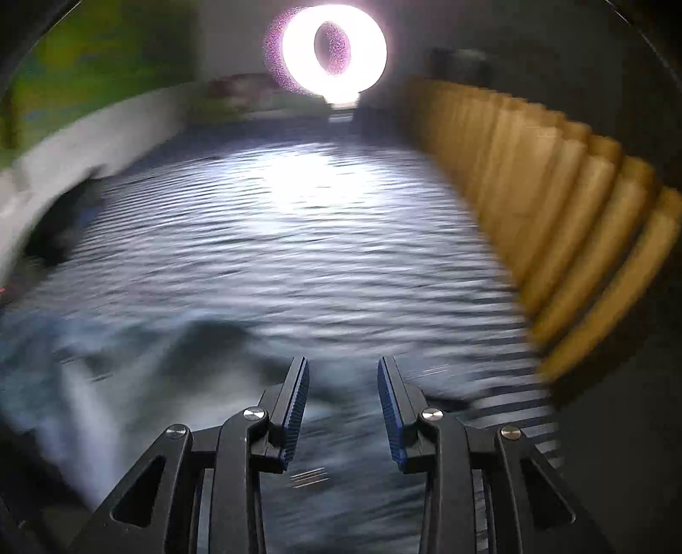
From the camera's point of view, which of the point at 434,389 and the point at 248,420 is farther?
the point at 434,389

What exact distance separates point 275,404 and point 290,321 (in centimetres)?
21.2

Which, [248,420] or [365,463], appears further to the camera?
[365,463]

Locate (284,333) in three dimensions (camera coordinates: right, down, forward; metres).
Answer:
(-0.061, 0.062, 0.276)

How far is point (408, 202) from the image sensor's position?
49.1 centimetres

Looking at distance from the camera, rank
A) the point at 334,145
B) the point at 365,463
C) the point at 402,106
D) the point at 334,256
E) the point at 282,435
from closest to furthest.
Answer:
1. the point at 282,435
2. the point at 365,463
3. the point at 334,256
4. the point at 334,145
5. the point at 402,106

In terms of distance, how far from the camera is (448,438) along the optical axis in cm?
6.0

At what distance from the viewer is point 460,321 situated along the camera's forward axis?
0.957 ft

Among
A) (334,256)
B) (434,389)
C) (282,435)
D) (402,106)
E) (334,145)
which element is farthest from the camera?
(402,106)

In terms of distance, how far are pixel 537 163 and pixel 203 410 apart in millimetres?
515

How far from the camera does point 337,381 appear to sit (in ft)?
0.78

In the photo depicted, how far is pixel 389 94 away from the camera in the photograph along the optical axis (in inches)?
43.86

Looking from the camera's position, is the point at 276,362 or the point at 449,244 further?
the point at 449,244

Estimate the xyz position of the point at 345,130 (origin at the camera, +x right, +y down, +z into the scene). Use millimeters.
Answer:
(16, -574, 911)

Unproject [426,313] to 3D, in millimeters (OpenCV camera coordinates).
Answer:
(102, 44, 301)

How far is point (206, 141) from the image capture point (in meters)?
0.93

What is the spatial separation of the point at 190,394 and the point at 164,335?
9.2cm

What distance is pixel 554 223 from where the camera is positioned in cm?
25.3

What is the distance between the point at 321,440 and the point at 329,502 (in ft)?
0.19

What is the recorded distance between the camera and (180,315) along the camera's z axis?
282 mm

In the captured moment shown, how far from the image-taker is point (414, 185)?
553mm

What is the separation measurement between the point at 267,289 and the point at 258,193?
0.28 metres

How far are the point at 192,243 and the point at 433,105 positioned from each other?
781 millimetres
